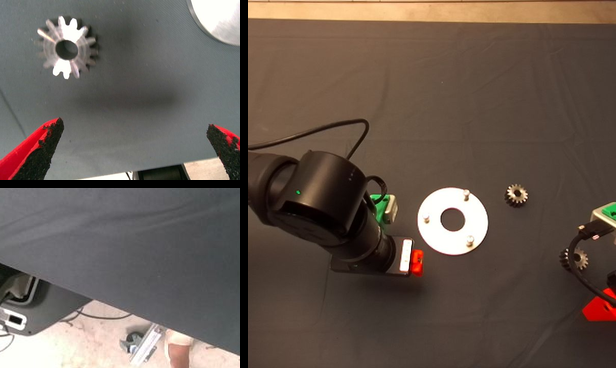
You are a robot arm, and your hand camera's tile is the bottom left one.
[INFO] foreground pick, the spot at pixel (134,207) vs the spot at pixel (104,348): spot at pixel (134,207)
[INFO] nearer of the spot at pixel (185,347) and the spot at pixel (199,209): spot at pixel (199,209)
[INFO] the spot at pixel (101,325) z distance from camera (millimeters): 1415
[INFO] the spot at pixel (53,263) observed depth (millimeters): 247
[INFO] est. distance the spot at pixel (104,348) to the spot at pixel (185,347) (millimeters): 338
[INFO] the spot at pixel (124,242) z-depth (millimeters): 234
